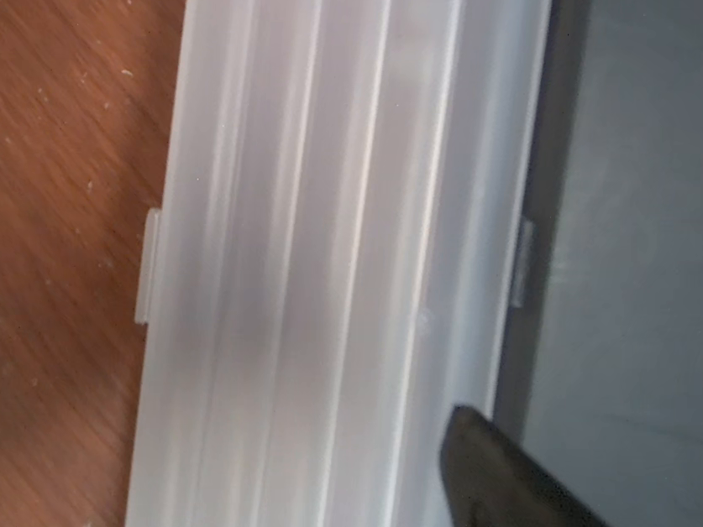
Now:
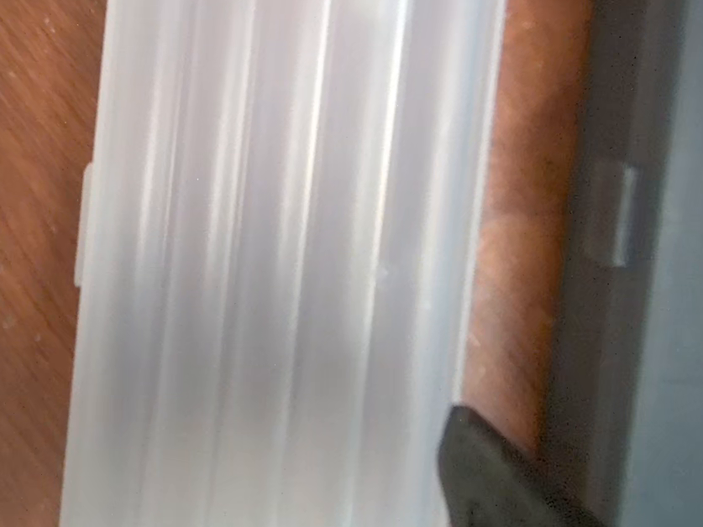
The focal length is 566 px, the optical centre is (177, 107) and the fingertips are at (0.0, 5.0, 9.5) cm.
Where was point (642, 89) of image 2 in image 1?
[542, 152]
